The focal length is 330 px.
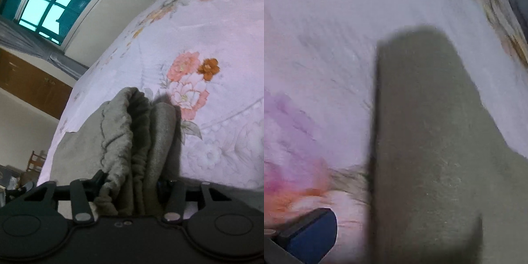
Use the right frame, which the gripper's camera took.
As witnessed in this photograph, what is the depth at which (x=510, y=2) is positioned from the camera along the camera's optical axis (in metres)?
1.18

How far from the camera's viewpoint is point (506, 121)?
15.84 inches

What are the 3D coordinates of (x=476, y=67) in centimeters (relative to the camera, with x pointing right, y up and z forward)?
(10.0, 8.1, 39.9)

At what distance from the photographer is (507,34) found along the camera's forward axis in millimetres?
724

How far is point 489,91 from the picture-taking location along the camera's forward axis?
398 mm

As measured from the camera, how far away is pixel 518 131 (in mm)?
432

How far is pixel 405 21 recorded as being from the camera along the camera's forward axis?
0.937 ft

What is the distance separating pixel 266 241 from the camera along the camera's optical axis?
9.1 centimetres

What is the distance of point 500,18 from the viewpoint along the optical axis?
75.2cm

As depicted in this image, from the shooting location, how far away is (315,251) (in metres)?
0.11
